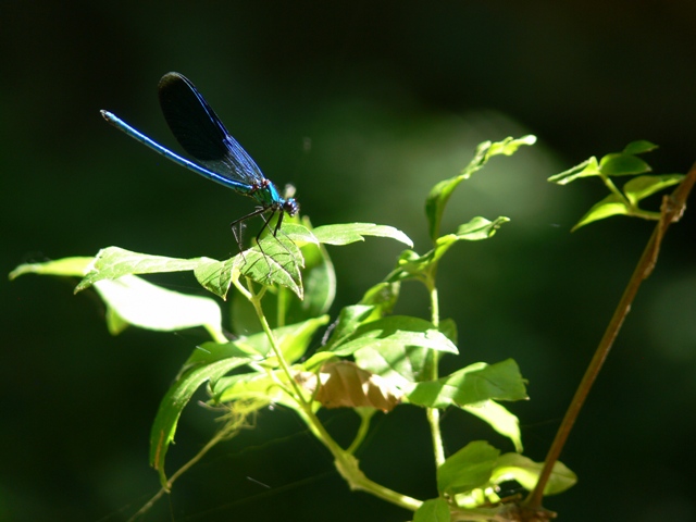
### So how long's the sunlit leaf seen at (135, 265)? I need it in millimeters. No need to be exact. Leave out the unit.
28

### Estimate the camera's range to the green stem seen at (320, 430). I need it in millimeters. No need to be exact. Leave out the unit.
244

### Compute the depth of the dry stick seen at (611, 333) in camera coordinates. I need it in millimeters. No need to be exact. Leave out the unit.
235

